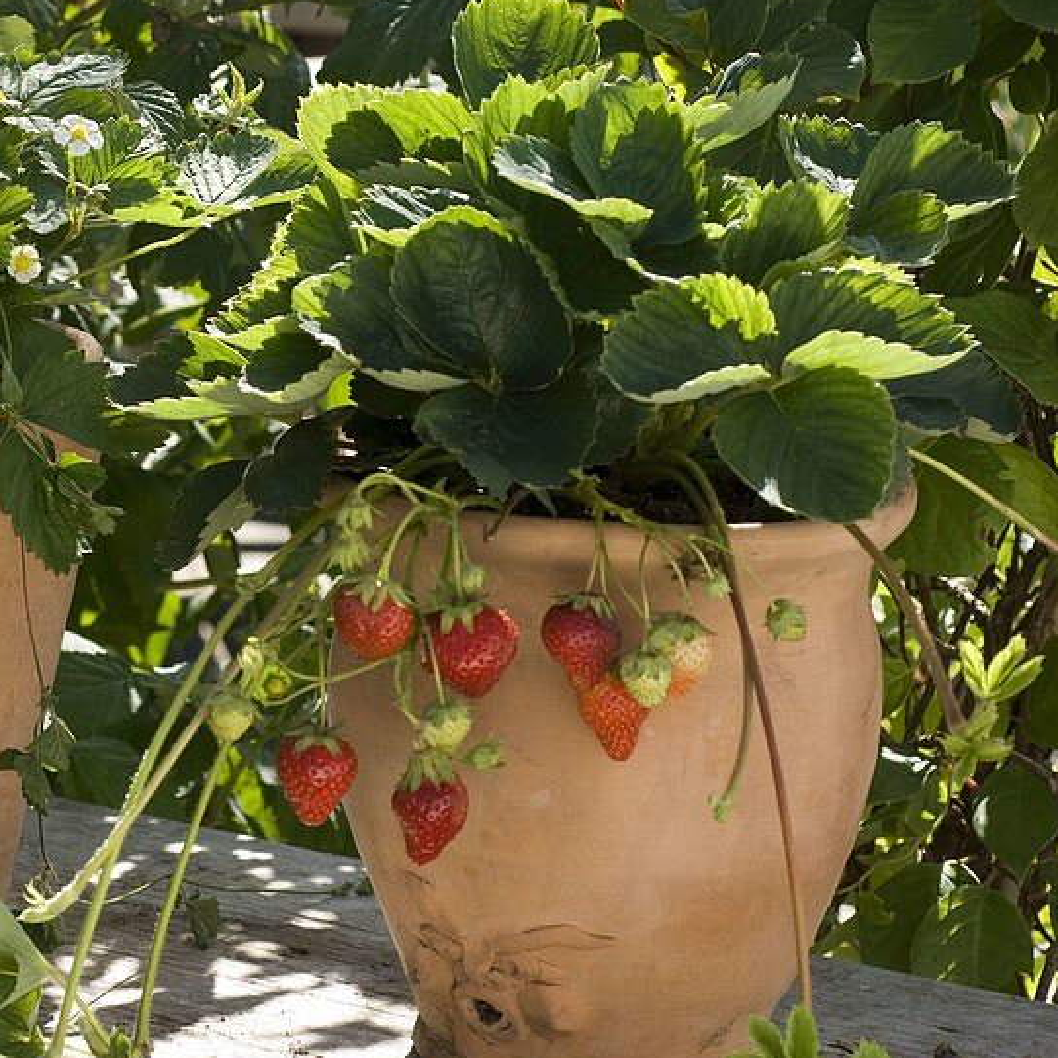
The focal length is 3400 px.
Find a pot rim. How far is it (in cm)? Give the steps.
Location: (740, 534)
Edge pixels: (382, 503), (908, 525)
Apparent size = sqrt((908 - 382)**2 + (525 - 503)**2) = 526 px
Real size ~ 18.0 cm
Distance from the camera = focal length * real size / apparent size = 3400 * 18.0 / 526 = 116.3 cm
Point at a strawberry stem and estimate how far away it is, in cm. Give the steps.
Location: (171, 904)
Edge pixels: (133, 1045), (221, 751)
Apparent size = sqrt((221 - 133)**2 + (1045 - 751)**2) = 307 px
Real size ~ 10.7 cm
Distance from the camera = focal length * real size / apparent size = 3400 * 10.7 / 307 = 118.5 cm
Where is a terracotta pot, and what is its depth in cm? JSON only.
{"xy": [630, 845], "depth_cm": 117.4}
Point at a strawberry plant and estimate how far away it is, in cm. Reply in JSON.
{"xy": [530, 394], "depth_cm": 113.0}
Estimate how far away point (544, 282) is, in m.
1.138
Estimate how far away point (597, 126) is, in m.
1.141
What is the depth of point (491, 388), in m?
1.137
